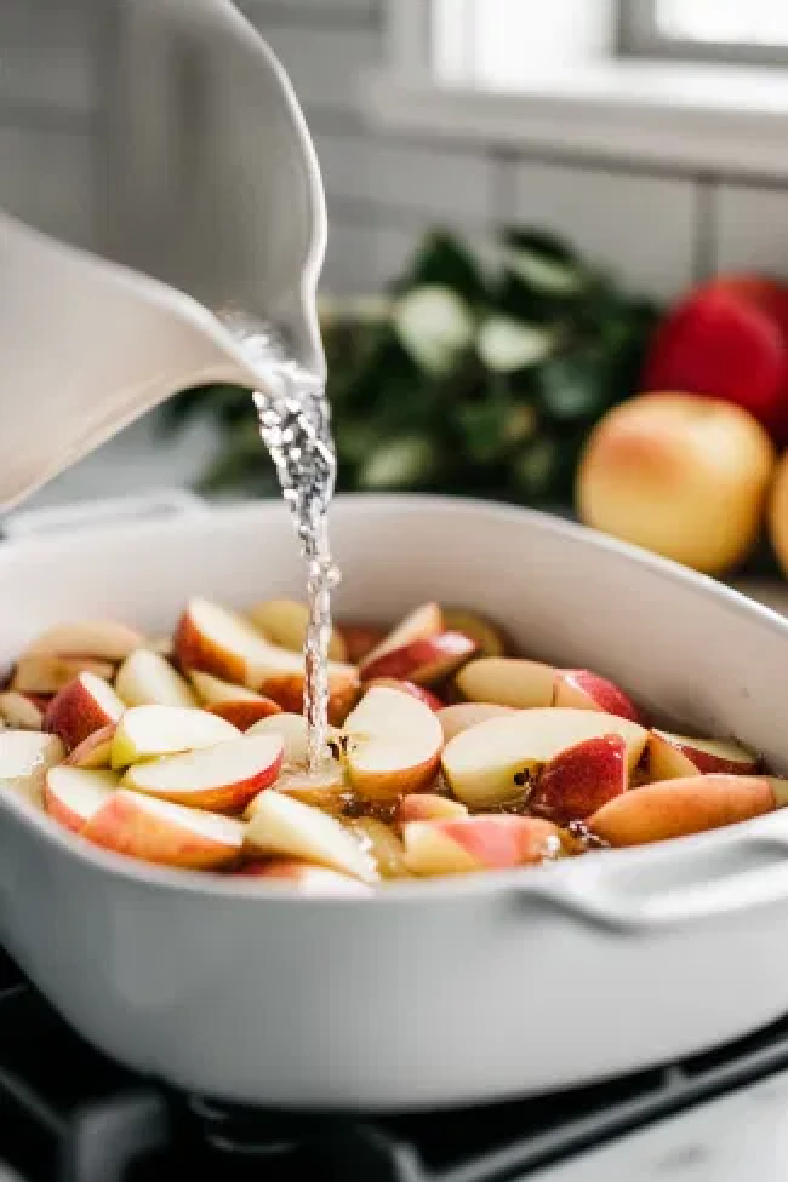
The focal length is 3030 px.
open gripper how much for the green leaf at (435, 328)?
Answer:
0.04 m
Give your best guess for how wide the whole yellow apple at (680, 478) is.
Answer:
0.09 m
Could you tell me how long the apple wedge at (524, 749) is in the real world?
Answer:
0.07 m
need distance the apple wedge at (524, 749) to the green leaf at (435, 328)
Answer:
0.40 m
From the camera, how far is the green leaf at (435, 328)?
Answer:
1.40 m
